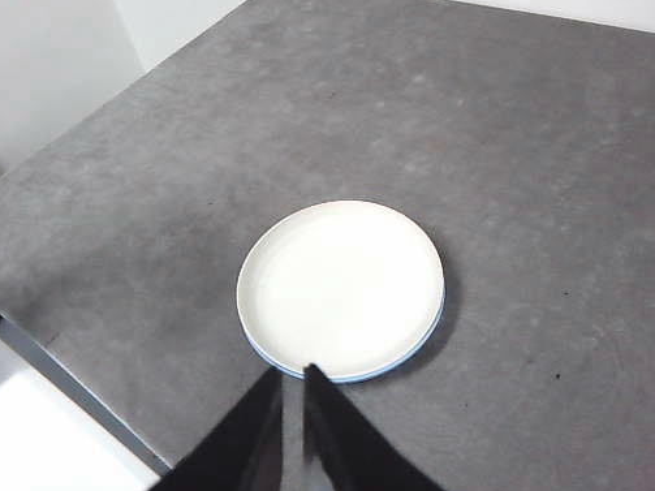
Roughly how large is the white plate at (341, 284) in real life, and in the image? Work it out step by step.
True span ≈ 20.3 cm
Edge pixels: (237, 291), (443, 291)
Span in the image = 443 − 237 = 206 px
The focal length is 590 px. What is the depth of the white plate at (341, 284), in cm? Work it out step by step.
Depth = focal length × true span ÷ span in the image = 590 × 20.3 ÷ 206 = 58.1 cm
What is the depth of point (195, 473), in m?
0.081
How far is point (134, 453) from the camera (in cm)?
53.4
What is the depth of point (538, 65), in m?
0.759
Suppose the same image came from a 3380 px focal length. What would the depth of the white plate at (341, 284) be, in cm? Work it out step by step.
Depth = focal length × true span ÷ span in the image = 3380 × 20.3 ÷ 206 = 333.1 cm
